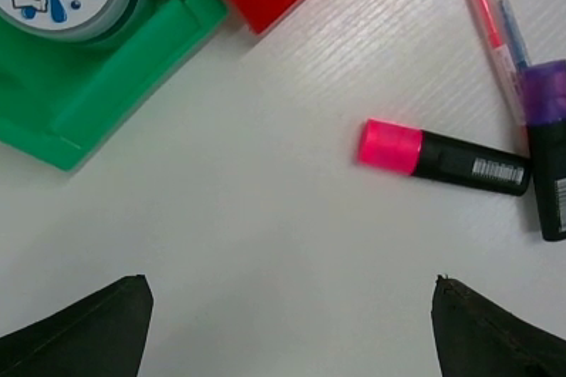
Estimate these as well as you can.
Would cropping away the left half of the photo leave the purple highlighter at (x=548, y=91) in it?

yes

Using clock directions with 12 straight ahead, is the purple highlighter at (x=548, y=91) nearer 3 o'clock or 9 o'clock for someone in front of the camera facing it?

9 o'clock

